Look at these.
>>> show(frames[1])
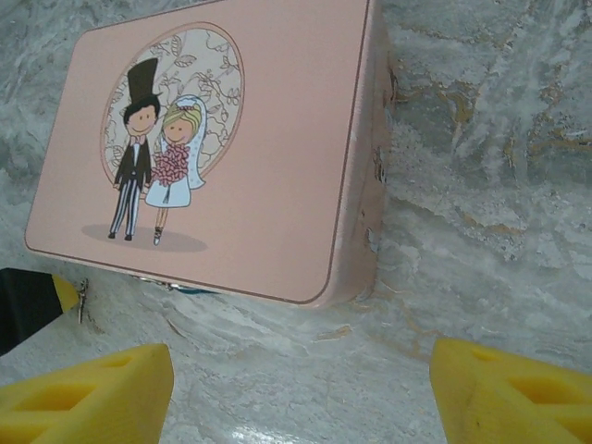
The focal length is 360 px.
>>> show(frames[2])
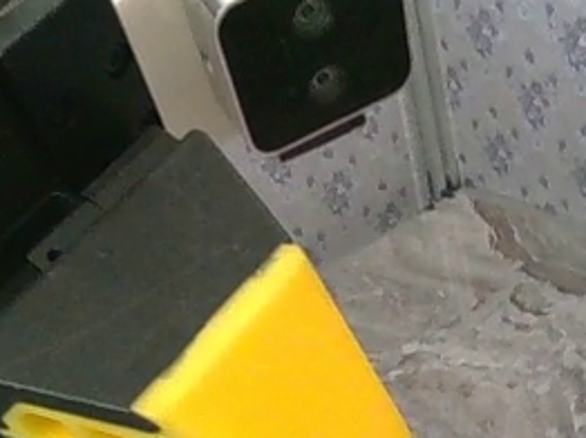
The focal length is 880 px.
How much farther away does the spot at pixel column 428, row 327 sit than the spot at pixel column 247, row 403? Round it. 24 inches
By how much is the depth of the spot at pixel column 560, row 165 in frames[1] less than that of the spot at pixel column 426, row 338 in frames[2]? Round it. 21 inches
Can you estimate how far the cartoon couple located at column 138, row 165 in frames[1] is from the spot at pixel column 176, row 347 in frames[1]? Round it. 6 inches
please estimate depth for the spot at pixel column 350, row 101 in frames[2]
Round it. 8 inches
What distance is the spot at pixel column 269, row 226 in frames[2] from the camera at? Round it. 5 inches
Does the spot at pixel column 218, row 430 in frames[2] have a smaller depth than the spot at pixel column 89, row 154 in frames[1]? yes
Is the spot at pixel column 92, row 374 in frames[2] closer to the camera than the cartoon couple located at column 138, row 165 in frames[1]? yes
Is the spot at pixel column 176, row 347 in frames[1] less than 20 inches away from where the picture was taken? yes
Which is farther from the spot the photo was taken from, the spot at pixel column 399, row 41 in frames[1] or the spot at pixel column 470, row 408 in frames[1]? the spot at pixel column 399, row 41 in frames[1]
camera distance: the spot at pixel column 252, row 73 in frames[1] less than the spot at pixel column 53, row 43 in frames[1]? yes
